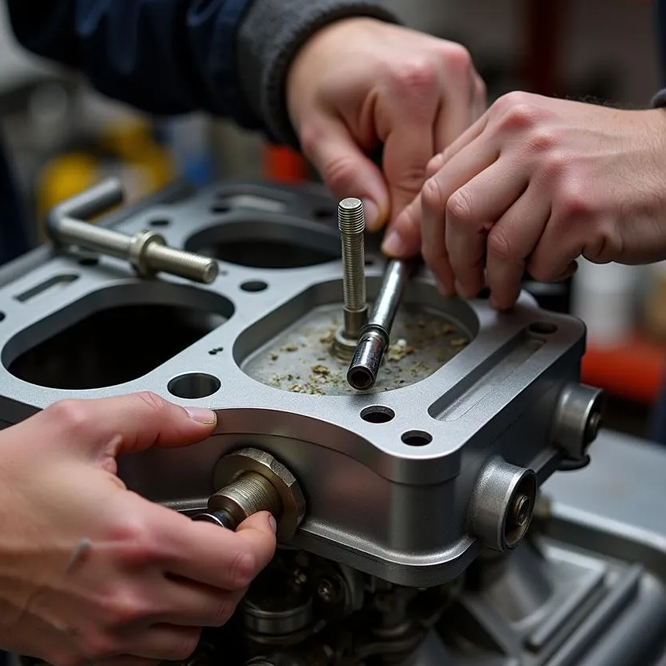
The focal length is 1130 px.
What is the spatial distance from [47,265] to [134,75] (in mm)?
240

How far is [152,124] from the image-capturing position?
87.7 inches

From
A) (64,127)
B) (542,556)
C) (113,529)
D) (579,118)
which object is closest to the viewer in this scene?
(113,529)

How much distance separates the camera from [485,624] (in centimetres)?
67

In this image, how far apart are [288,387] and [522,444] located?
123 millimetres

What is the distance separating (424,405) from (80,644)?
186mm

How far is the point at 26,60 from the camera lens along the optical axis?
221 centimetres

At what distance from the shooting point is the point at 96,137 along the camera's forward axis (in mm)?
2198

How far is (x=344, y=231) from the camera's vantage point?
0.57 m

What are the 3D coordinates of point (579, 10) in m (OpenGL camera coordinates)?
(0.45, 0.59, -2.09)

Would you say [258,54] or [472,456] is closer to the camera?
[472,456]

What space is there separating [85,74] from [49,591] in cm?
58

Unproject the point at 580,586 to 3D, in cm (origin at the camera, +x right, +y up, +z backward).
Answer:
(16, -16, -73)

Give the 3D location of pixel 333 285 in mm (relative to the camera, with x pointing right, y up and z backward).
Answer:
(0, 28, -668)

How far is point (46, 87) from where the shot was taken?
220cm

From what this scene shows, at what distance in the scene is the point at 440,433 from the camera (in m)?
0.51

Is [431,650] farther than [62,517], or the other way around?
[431,650]

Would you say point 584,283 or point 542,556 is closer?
point 542,556

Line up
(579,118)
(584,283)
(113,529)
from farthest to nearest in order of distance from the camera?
(584,283)
(579,118)
(113,529)

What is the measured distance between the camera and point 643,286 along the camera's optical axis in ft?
5.82

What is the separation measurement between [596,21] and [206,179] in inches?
30.9

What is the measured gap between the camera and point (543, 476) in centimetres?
59

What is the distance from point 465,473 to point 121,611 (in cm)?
16
